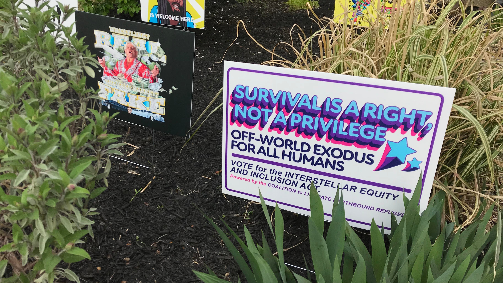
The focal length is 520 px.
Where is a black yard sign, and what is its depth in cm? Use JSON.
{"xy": [141, 71], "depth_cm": 203.0}
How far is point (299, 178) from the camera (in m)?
1.71
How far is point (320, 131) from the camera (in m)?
1.63
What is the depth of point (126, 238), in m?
1.85
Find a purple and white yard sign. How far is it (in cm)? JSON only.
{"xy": [329, 139], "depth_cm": 163.1}
